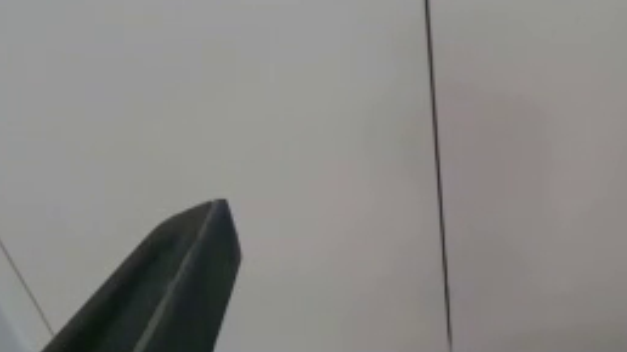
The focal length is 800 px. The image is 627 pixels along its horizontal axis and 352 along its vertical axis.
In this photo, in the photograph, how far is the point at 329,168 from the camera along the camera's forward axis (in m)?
0.668

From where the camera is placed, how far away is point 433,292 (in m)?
0.742

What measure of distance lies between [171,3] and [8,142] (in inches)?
7.91

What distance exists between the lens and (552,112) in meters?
0.596

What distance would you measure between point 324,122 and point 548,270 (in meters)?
0.246

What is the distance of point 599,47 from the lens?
21.81 inches

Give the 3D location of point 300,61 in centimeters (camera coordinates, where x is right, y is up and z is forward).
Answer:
(-0.7, 8.3, 60.8)

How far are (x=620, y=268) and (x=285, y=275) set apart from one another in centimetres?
31.1

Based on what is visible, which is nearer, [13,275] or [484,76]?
[484,76]

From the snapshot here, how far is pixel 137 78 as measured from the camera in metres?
0.642

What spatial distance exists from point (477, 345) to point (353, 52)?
0.348 metres

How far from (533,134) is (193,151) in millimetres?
274

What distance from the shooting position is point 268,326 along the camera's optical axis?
803mm

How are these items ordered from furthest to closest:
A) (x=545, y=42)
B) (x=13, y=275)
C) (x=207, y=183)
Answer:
(x=13, y=275) → (x=207, y=183) → (x=545, y=42)

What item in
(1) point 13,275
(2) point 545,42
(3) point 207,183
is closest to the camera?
(2) point 545,42

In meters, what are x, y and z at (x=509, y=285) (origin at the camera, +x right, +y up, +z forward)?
(0.182, -0.101, 0.719)

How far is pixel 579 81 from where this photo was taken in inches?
22.57

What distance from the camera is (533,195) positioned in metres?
0.648

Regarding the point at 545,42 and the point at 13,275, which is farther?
the point at 13,275

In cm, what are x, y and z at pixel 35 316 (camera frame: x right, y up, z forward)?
(-26.9, -14.2, 83.8)

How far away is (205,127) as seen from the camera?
0.661m

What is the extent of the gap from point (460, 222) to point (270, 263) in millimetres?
181
